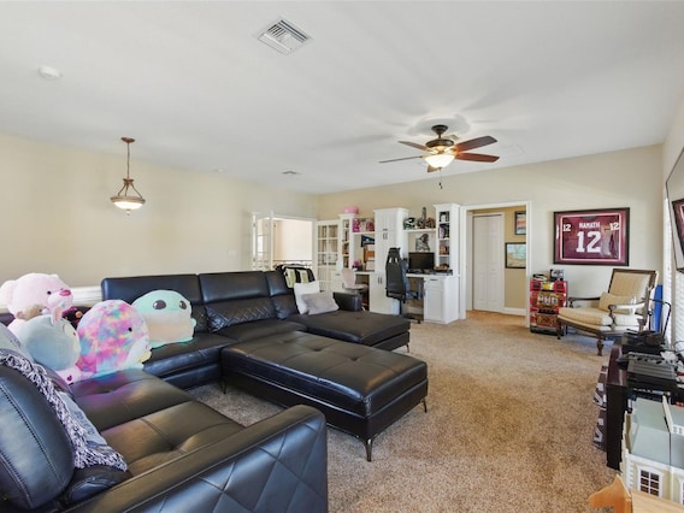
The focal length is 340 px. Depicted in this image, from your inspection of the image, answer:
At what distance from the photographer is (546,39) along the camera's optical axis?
2128 millimetres

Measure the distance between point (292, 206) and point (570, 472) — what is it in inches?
254

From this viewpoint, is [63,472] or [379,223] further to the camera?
[379,223]

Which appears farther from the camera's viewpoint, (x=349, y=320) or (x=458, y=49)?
(x=349, y=320)

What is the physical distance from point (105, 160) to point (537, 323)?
6.53 m

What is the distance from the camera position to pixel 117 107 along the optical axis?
328cm

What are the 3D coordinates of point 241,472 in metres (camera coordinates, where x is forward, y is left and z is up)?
(1.04, 0.30, -0.65)

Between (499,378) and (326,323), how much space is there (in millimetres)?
1756

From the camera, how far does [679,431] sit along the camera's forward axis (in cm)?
125

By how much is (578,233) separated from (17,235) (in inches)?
283

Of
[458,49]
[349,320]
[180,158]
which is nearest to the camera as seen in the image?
[458,49]

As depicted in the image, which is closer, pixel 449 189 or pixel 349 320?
pixel 349 320

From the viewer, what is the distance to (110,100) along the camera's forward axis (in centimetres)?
313

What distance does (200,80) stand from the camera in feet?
8.99

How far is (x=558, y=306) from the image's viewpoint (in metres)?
4.63

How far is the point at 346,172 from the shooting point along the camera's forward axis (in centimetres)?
580

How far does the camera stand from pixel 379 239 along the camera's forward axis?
652 cm

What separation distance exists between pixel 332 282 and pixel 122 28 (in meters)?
5.80

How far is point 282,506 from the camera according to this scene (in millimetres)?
1157

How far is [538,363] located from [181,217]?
5414 mm

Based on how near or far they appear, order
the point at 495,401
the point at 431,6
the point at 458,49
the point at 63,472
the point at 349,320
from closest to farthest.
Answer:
the point at 63,472, the point at 431,6, the point at 458,49, the point at 495,401, the point at 349,320

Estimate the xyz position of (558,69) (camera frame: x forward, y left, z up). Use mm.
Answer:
(2466, -1617, 1397)

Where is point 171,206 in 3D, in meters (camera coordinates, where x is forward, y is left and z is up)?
(5.45, 2.68, 0.79)
